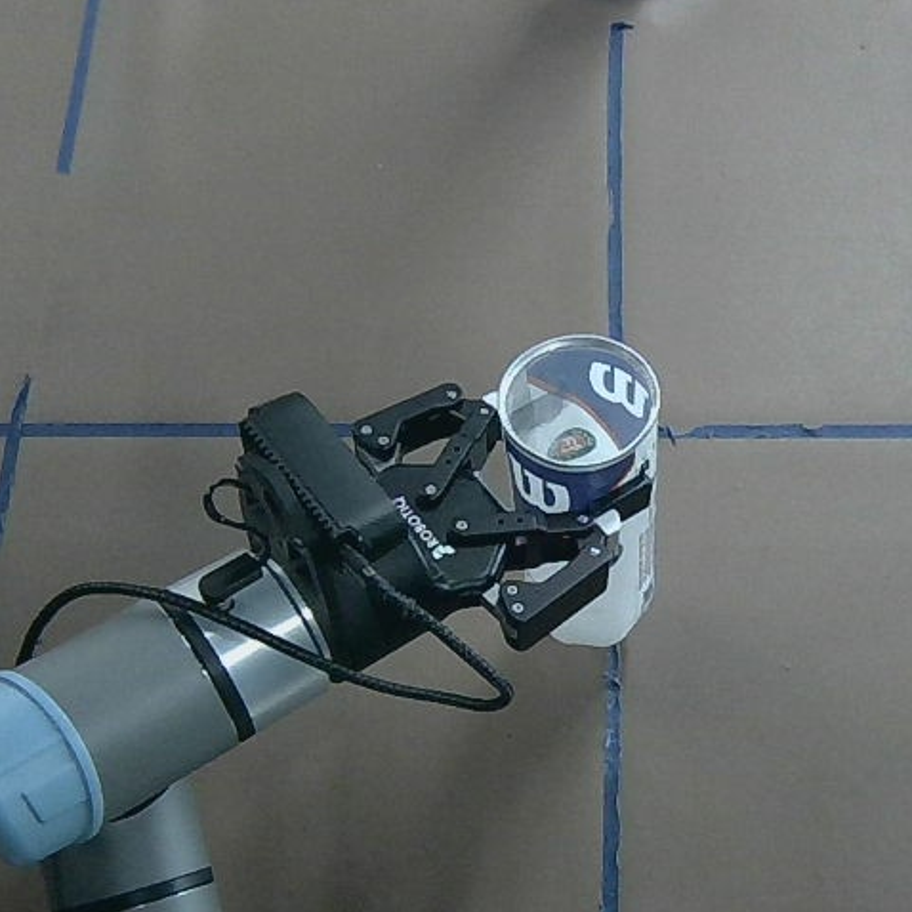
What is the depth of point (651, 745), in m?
0.822
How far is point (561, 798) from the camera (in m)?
0.810
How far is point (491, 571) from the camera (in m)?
0.619
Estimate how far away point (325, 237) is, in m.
0.947
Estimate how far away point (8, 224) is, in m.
0.945
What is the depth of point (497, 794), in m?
0.813
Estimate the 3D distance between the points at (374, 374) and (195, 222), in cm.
18.3
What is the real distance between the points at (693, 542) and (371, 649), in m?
0.310
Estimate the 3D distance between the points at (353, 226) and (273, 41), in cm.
19.2
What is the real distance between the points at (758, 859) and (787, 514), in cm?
22.8
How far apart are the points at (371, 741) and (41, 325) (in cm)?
38.5
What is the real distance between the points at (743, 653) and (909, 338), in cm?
26.1
